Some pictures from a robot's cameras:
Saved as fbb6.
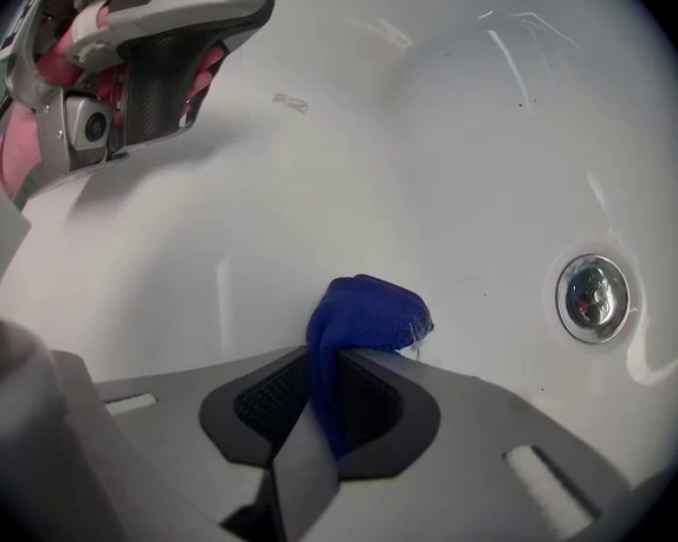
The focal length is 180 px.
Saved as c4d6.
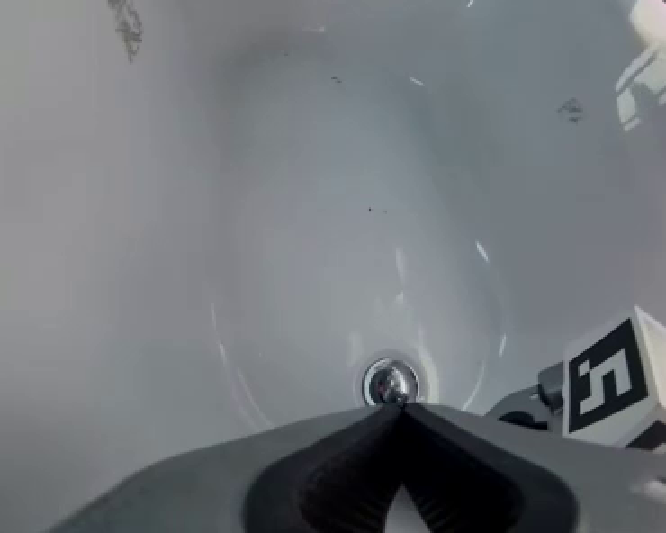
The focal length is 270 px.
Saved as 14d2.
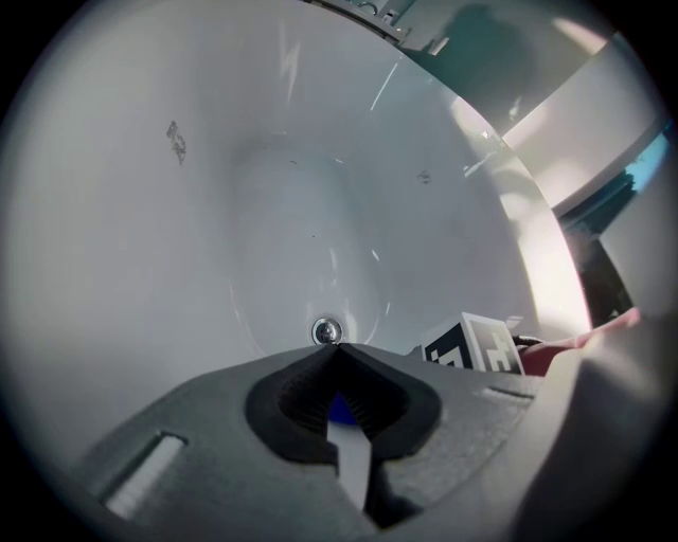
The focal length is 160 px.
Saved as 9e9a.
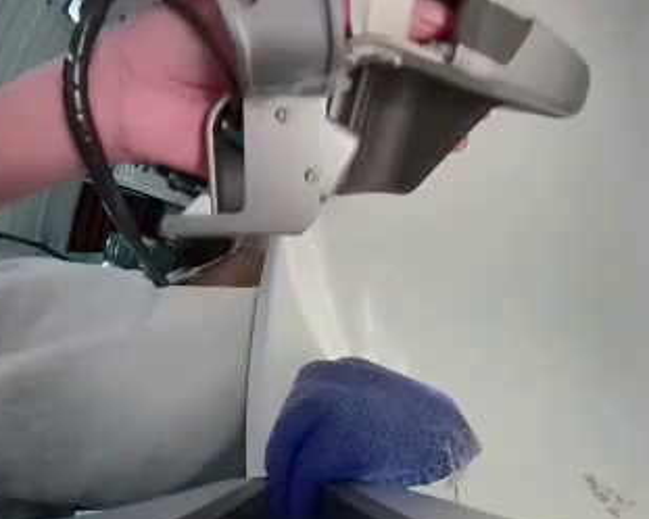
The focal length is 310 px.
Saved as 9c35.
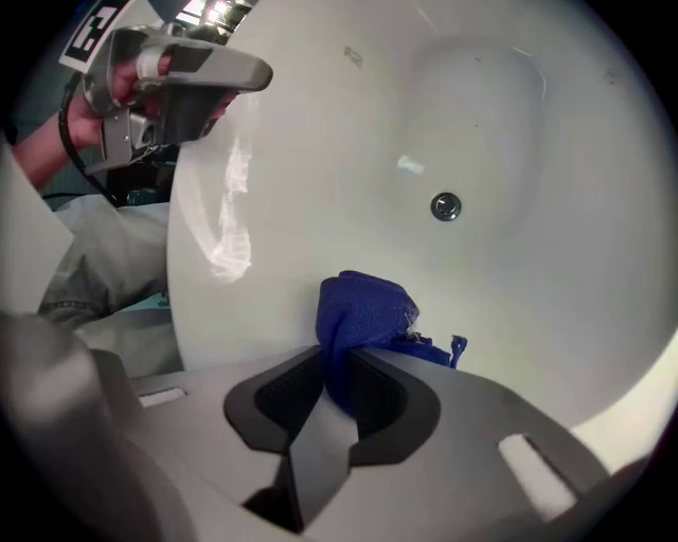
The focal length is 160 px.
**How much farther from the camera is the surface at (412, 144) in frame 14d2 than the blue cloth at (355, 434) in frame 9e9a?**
27.6 cm.

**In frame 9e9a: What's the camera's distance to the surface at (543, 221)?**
32.2 cm.

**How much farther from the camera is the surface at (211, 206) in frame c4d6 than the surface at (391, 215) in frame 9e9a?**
5.5 cm.

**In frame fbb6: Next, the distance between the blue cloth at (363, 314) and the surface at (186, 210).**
15.4 cm.

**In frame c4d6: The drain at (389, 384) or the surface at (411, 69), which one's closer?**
The drain at (389, 384).

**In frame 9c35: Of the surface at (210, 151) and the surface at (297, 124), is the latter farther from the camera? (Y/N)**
Y.

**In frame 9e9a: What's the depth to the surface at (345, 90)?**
13.2 cm.

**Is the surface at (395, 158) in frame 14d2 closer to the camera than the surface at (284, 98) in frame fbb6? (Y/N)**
N.

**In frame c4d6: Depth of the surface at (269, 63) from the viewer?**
46.1 cm.

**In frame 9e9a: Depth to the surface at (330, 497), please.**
8.0 cm.

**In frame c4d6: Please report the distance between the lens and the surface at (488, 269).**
35.0 cm.

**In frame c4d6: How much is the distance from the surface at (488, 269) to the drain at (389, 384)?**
21.9 cm.

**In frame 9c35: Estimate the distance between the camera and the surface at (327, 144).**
28.1 cm.

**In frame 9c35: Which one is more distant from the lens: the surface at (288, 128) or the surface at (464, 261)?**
The surface at (464, 261).

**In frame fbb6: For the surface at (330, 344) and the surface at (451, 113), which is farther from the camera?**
The surface at (451, 113).

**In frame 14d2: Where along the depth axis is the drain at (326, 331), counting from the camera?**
33.0 cm.

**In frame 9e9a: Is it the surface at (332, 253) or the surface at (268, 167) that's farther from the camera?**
The surface at (332, 253).

